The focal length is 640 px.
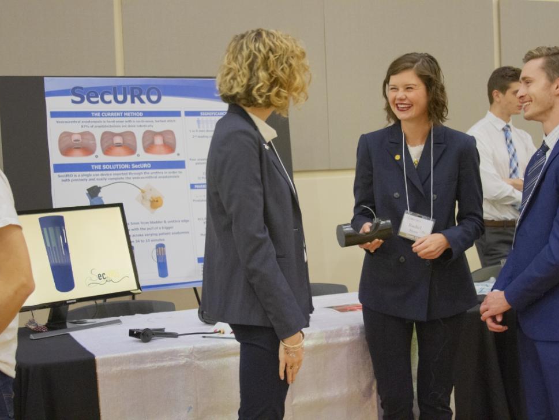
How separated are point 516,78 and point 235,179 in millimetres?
2920

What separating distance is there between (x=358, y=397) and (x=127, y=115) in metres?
2.02

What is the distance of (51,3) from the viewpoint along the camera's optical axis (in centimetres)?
386

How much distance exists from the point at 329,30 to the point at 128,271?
2608 millimetres

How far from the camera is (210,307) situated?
64.8 inches

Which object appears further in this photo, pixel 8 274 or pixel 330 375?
pixel 330 375

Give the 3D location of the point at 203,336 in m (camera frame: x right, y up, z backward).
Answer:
(-0.27, -0.45, -2.30)

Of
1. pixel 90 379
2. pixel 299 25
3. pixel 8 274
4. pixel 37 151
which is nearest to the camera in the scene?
pixel 8 274

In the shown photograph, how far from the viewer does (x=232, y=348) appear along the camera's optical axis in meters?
2.23

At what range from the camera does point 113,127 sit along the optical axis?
3.52 metres

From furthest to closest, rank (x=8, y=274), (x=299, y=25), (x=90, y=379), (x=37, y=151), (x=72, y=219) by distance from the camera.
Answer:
(x=299, y=25)
(x=37, y=151)
(x=72, y=219)
(x=90, y=379)
(x=8, y=274)

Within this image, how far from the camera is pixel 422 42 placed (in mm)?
4800

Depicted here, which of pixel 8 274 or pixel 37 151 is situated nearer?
pixel 8 274

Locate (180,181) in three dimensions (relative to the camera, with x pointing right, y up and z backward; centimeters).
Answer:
(-56, 16, -362)

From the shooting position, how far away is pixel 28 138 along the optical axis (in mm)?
3353

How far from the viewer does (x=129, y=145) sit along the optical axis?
11.6ft

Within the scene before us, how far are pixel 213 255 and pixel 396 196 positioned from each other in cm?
80

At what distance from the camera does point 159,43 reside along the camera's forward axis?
409cm

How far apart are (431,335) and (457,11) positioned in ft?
11.4

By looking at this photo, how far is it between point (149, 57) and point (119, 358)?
2.47 m

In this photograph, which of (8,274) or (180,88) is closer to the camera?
(8,274)

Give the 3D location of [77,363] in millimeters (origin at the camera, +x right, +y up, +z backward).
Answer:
(-641, -484, -2037)

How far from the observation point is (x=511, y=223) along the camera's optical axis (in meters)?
3.77
